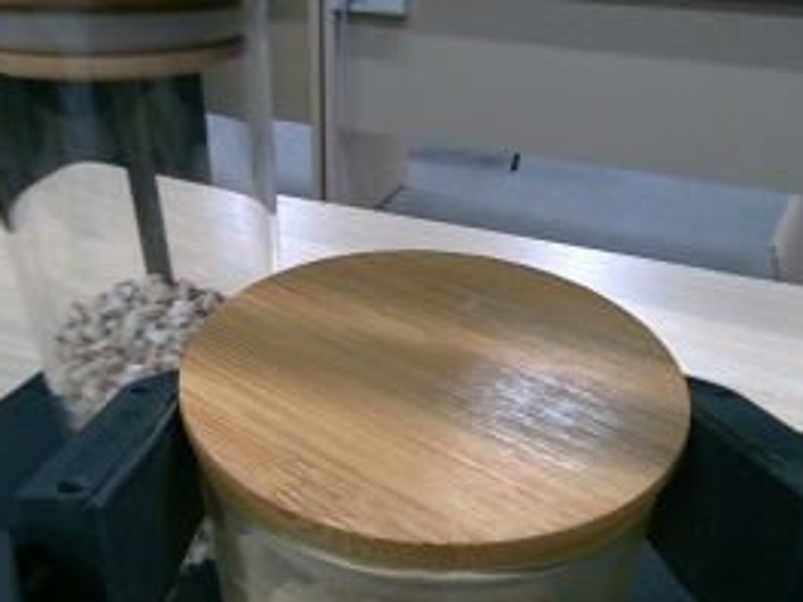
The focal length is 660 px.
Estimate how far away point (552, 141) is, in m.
1.60
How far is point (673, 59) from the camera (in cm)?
142.7
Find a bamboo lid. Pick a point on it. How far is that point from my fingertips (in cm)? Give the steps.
Where the fingertips would meet: at (413, 416), depth ≈ 11.2 cm
Bamboo lid: at (433, 402), depth ≈ 8.2 cm
Forward = object depth − fingertip depth = 8.2 − 11.2 = -3.0 cm
Right of the fingertips ≈ 0.0 cm
Down from the fingertips ≈ -0.4 cm
Total distance = √(forward² + right² + down²) = √((-3.0)² + 0.0² + (-0.4)²) = 3.0 cm
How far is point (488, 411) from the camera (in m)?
0.08
